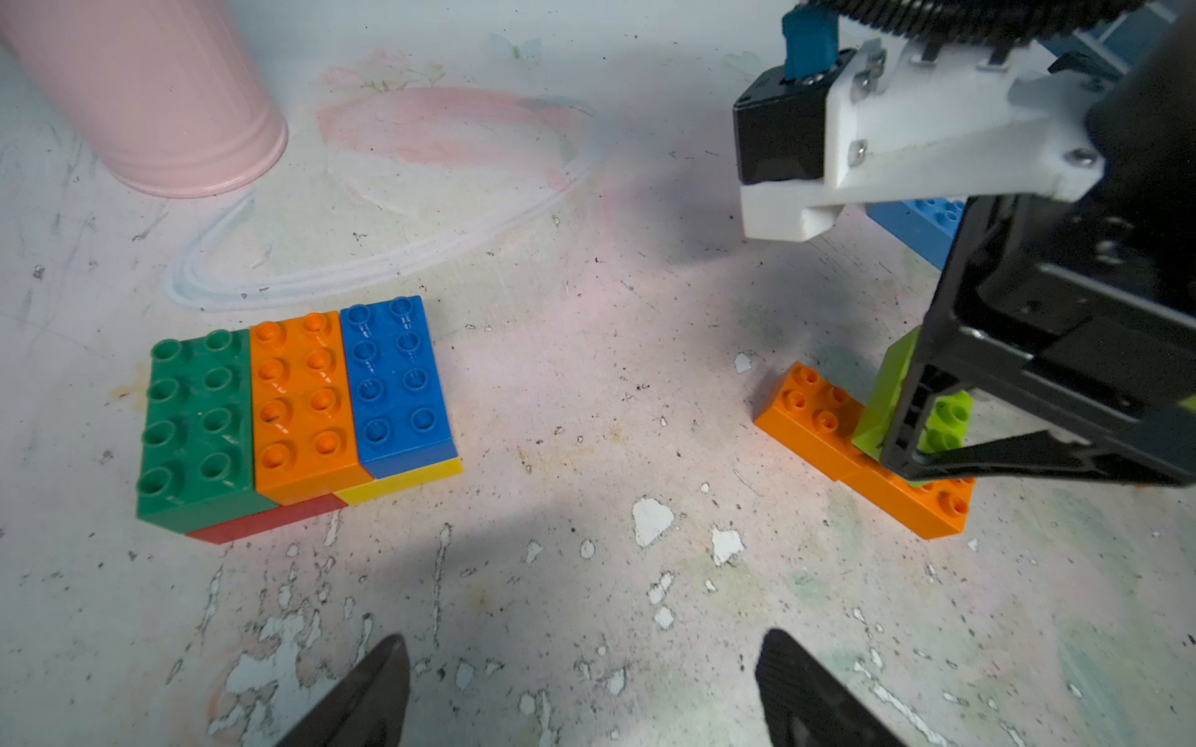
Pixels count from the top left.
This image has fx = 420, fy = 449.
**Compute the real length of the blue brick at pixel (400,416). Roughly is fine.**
7 cm

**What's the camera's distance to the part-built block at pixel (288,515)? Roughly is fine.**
16 cm

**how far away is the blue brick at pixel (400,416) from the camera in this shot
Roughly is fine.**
15 cm

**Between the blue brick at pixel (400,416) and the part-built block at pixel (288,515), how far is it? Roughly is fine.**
6 cm

